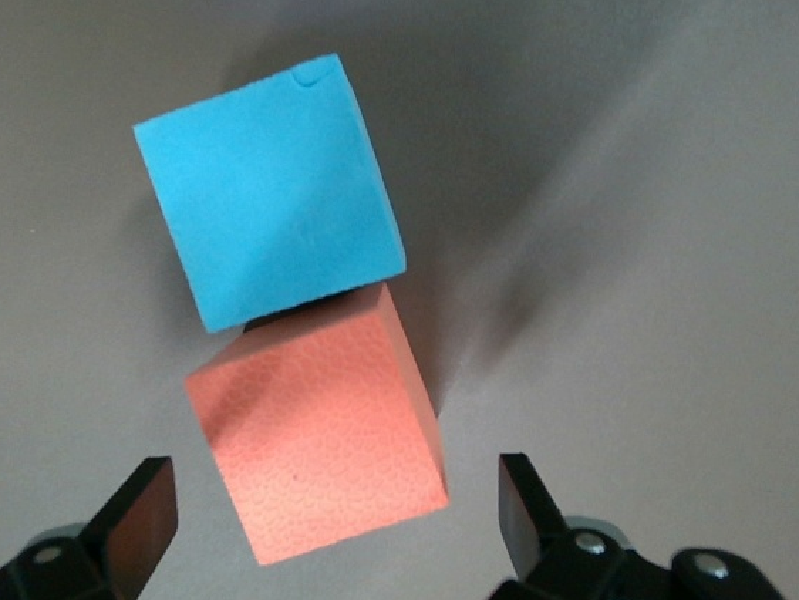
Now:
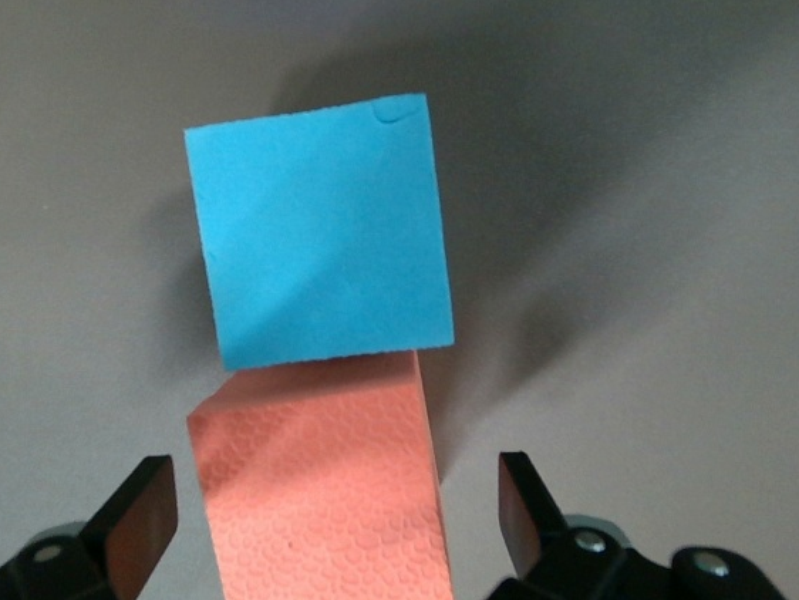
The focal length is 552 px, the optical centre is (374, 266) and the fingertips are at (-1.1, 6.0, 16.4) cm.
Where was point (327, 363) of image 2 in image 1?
[299, 310]
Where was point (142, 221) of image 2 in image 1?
[121, 226]
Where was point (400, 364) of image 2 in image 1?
[363, 300]
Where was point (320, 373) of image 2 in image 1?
[296, 322]
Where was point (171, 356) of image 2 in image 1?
[171, 345]
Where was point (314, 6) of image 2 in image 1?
out of view
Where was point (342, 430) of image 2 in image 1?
[320, 366]
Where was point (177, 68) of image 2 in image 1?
[125, 79]
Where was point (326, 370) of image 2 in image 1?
[300, 319]
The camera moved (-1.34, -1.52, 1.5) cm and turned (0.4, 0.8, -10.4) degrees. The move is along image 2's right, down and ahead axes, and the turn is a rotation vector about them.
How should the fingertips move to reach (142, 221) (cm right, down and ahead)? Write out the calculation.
Match in image 1: (121, 226)
Lens distortion: small
With the camera's turn undone = (121, 226) rotated by (-0.4, -0.8, 10.4) degrees = (123, 184)
Shift in y = 184 - 221 = -37 px
Pixels from centre = 184 - 266 = -82 px
Depth = (focal length * move down - pixels from centre * move ahead) / shift = (552 * (-1.52) - (-82) * 1.5) / (-37) = (-839.04 - (-123)) / (-37) = -716.04 / (-37) = 19.4 cm
Right of the camera = (x - centre x) * depth / focal length = (142 - 374) * 19.4 / 552 = -8.2 cm
Down from the camera = (y - centre y) * depth / focal length = (221 - 266) * 19.4 / 552 = -1.6 cm
From the fingertips = (right, down, depth) - fingertips = (-8.2, -1.6, 19.4) - (-1.1, 6.0, 16.4) = (-7.1, -7.6, 3.0) cm
Would the fingertips close on that exact spot? no
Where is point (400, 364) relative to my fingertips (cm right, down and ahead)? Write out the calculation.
Match in image 1: (363, 300)
Lens distortion: small
With the camera's turn undone = (363, 300) rotated by (-0.4, -0.8, 10.4) degrees = (349, 301)
Shift in y = 301 - 364 = -63 px
Pixels from centre = 301 - 266 = 35 px
Depth = (focal length * move down - pixels from centre * move ahead) / shift = (552 * (-1.52) - 35 * 1.5) / (-63) = (-839.04 - 52.5) / (-63) = -891.54 / (-63) = 14.2 cm
Right of the camera = (x - centre x) * depth / focal length = (400 - 374) * 14.2 / 552 = 0.7 cm
Down from the camera = (y - centre y) * depth / focal length = (364 - 266) * 14.2 / 552 = 2.5 cm
From the fingertips = (right, down, depth) - fingertips = (0.7, 2.5, 14.2) - (-1.1, 6.0, 16.4) = (1.8, -3.5, -2.2) cm
Would the fingertips close on that exact spot? no
